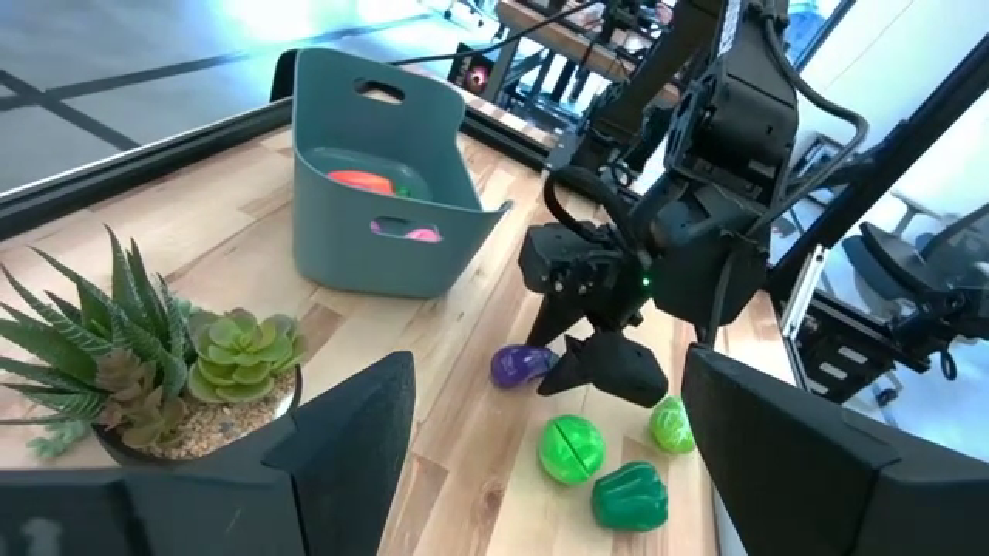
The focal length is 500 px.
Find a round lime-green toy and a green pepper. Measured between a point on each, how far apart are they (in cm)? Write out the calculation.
Round lime-green toy: pixel (572, 442), depth ≈ 36.9 cm
Green pepper: pixel (629, 491), depth ≈ 36.5 cm
Offset across the image ≈ 5.4 cm
Depth offset = 36.9 - 36.5 = 0.4 cm
Total distance = √(offset across the image² + depth offset²) = √(5.4² + 0.4²) = 5.4 cm
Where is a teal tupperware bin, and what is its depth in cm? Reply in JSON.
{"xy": [362, 133], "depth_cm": 60.3}
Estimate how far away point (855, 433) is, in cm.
6.5
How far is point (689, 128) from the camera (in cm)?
32.3
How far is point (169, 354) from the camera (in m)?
0.239
